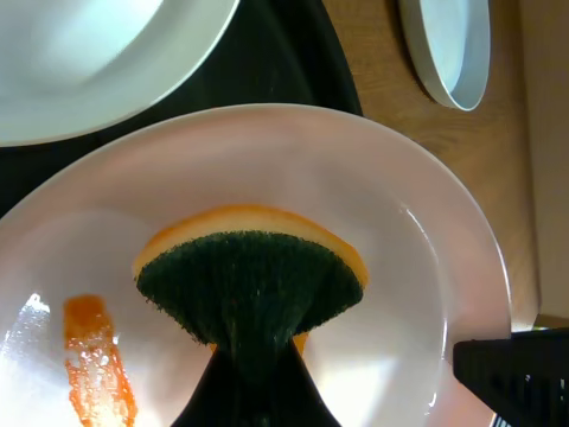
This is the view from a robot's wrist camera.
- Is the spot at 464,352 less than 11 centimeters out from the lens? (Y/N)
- N
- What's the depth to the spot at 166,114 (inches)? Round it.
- ~6 inches
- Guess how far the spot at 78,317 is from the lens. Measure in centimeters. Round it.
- ~11 centimeters
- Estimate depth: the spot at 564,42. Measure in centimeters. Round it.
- ~62 centimeters
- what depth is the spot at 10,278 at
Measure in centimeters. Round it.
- ~10 centimeters
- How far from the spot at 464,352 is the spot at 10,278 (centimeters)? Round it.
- ~16 centimeters
